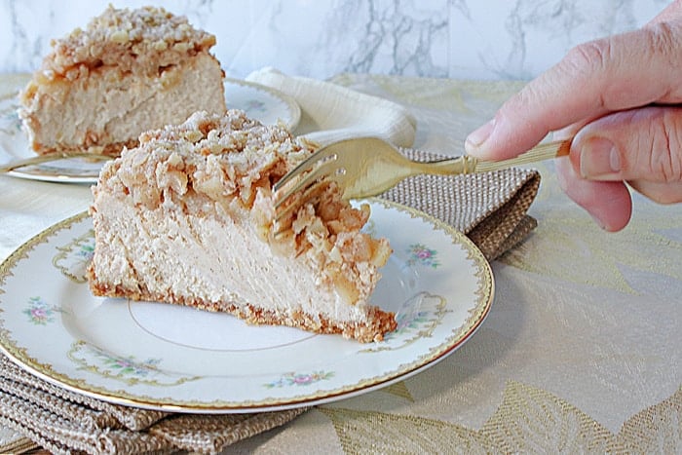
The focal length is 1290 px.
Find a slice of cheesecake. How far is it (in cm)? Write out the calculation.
Position in the image: (229, 230)
Edge pixels: (100, 180), (393, 315)
Span in pixels = sqrt((393 - 100)^2 + (315 - 180)^2) = 323 px
Actual span ≈ 12.1 cm
Distance from the camera = focal length * actual span / span in pixels = 1290 * 12.1 / 323 = 48.3 cm
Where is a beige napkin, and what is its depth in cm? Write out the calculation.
Position in the image: (341, 109)
Edge pixels: (246, 78), (413, 134)
Span in pixels = sqrt((413 - 246)^2 + (134 - 78)^2) = 176 px
Actual span ≈ 10.1 cm
Distance from the camera = focal length * actual span / span in pixels = 1290 * 10.1 / 176 = 74.0 cm
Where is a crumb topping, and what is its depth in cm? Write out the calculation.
Position in the image: (246, 188)
Edge pixels: (140, 138), (386, 258)
Span in pixels = sqrt((386 - 140)^2 + (258 - 138)^2) = 274 px
Actual span ≈ 10.1 cm
Distance from the camera = focal length * actual span / span in pixels = 1290 * 10.1 / 274 = 47.6 cm
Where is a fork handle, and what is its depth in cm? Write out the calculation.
Position in the image: (495, 165)
Edge pixels: (423, 170), (569, 149)
Span in pixels = sqrt((569 - 423)^2 + (170 - 149)^2) = 148 px
Actual span ≈ 5.5 cm
Distance from the camera = focal length * actual span / span in pixels = 1290 * 5.5 / 148 = 47.9 cm
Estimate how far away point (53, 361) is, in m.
0.440
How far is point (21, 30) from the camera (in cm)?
99.4
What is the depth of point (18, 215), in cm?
59.6
